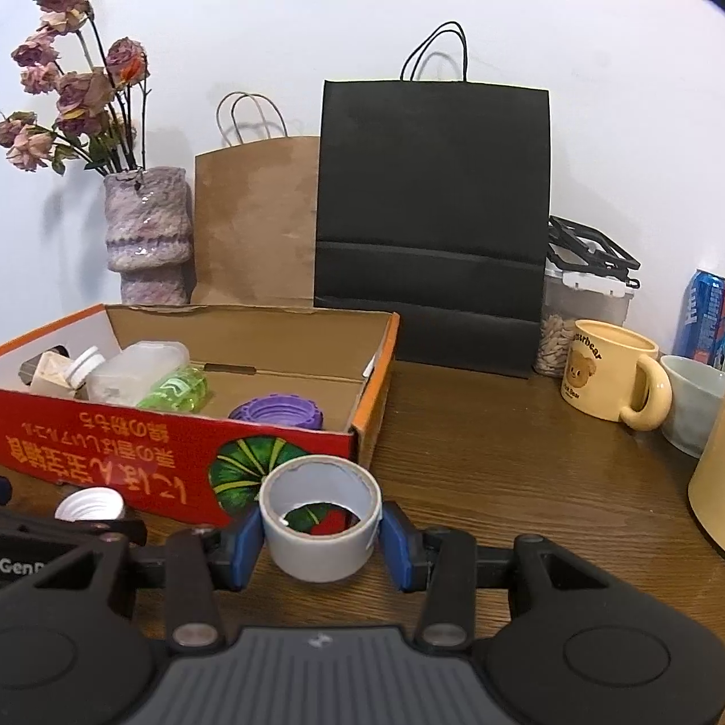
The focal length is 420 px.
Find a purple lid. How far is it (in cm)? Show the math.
Position in the image: (277, 409)
Opposite edges: (242, 404), (322, 414)
Span in pixels = sqrt((322 - 242)**2 + (414 - 404)**2) = 81 px
Real span ~ 5.9 cm
Distance = focal length * real span / span in pixels = 420 * 5.9 / 81 = 30.6 cm
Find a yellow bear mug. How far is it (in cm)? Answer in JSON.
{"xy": [616, 378], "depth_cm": 32.4}
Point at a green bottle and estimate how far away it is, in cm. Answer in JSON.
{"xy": [182, 388], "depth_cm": 31.8}
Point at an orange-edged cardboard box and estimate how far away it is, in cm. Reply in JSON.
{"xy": [179, 466], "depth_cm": 20.1}
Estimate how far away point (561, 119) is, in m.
0.383
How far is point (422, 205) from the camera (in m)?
0.403
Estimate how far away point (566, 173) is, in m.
0.415
